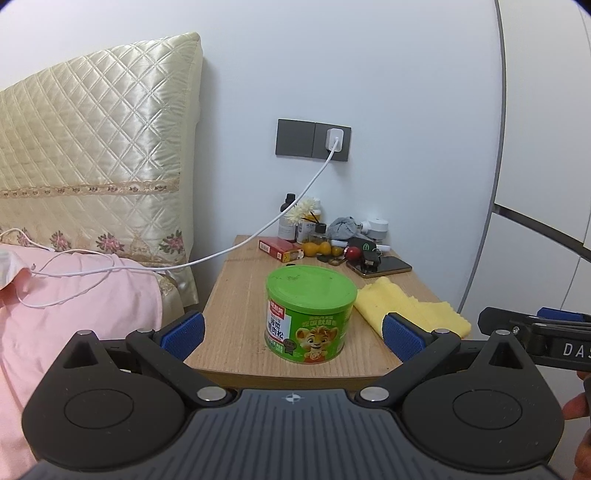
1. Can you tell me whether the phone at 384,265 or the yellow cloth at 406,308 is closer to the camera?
The yellow cloth.
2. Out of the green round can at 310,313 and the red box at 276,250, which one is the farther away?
The red box.
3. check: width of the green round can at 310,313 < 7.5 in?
Yes.
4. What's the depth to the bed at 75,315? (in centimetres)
30.7 cm.
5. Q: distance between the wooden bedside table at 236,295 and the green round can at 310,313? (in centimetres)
17.7 cm.
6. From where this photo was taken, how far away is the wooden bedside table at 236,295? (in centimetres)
40.6 cm.
